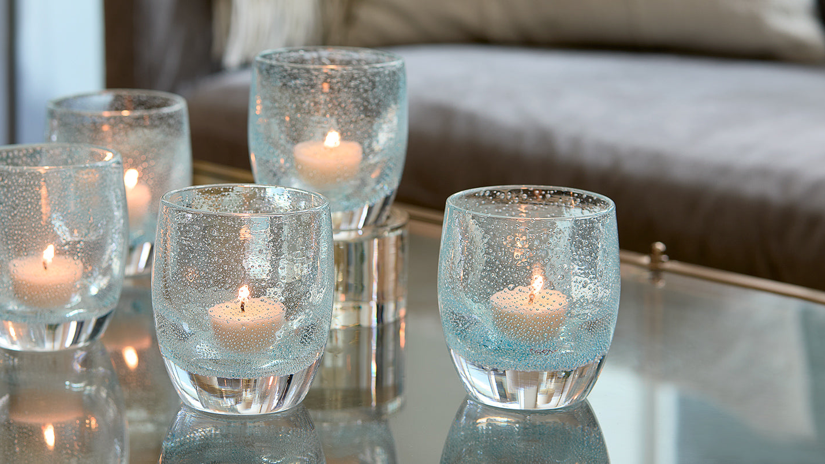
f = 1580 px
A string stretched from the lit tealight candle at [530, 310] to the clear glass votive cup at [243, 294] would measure 13.3 cm.
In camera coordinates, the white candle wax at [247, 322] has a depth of 71.0 cm.
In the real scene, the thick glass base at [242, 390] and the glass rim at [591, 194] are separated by 19.8 cm, point to point.
